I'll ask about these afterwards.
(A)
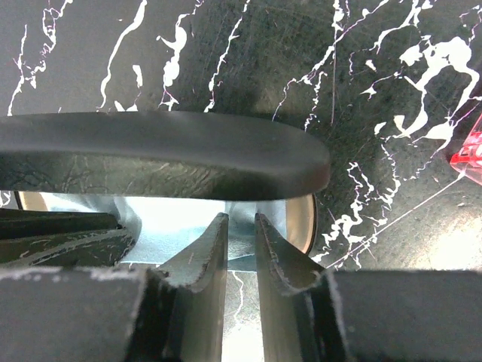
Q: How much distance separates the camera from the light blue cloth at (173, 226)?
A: 0.160m, roughly.
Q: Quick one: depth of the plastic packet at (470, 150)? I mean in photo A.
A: Maybe 0.120m.
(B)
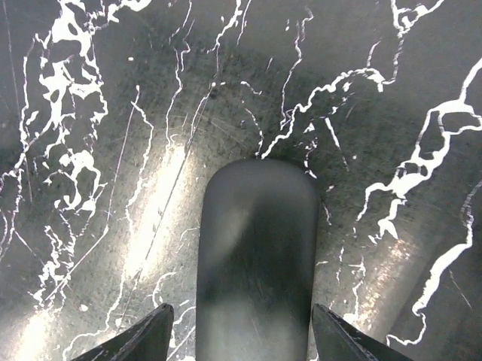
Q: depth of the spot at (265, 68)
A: 0.157m from the camera.
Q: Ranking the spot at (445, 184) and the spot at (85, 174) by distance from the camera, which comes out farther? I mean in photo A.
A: That's the spot at (445, 184).
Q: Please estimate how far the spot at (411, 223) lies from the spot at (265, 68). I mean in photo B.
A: ~0.114m
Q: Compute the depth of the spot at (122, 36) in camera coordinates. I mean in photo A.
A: It's 0.153m away.
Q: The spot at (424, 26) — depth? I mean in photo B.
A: Estimated at 0.139m.
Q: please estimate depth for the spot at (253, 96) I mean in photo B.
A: Around 0.163m.
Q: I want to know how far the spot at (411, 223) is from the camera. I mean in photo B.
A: I'd say 0.158m.
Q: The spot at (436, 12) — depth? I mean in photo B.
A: The depth is 0.137m.
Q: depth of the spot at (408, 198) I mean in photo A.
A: Approximately 0.132m.
